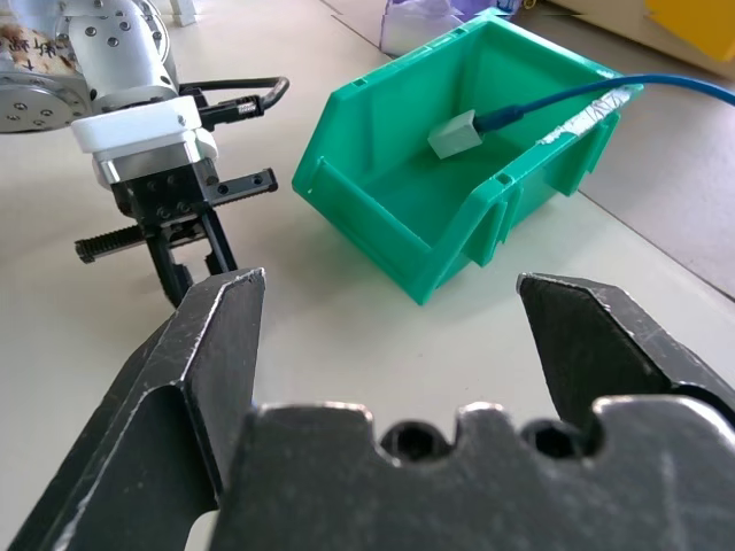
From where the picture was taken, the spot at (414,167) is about 364 mm away.
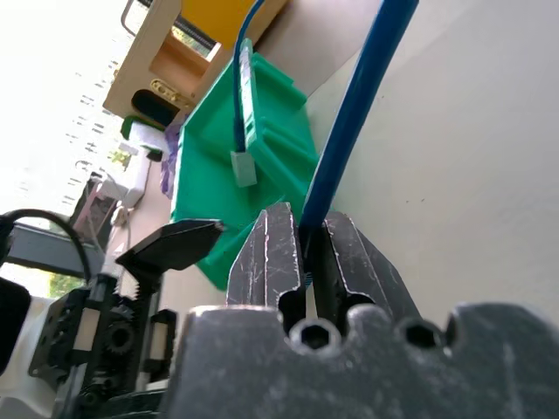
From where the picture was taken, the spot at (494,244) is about 151 mm away.
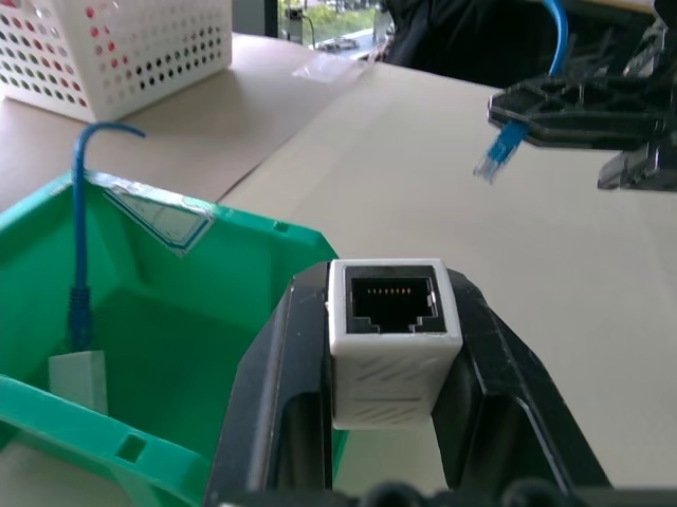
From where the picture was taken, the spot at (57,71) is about 377 mm away.
